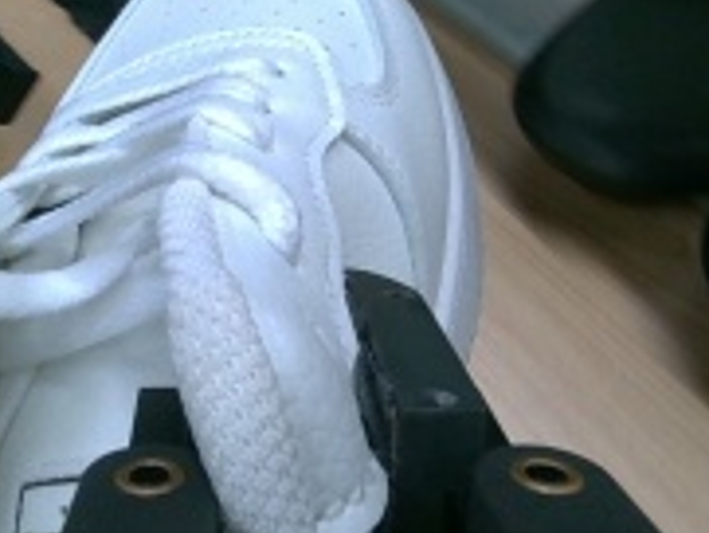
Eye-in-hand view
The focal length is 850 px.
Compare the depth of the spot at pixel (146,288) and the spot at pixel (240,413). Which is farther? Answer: The spot at pixel (146,288)
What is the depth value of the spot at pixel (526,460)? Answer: ~77 mm
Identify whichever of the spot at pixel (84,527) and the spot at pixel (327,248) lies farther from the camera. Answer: The spot at pixel (327,248)
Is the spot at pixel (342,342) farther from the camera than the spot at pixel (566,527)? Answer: Yes
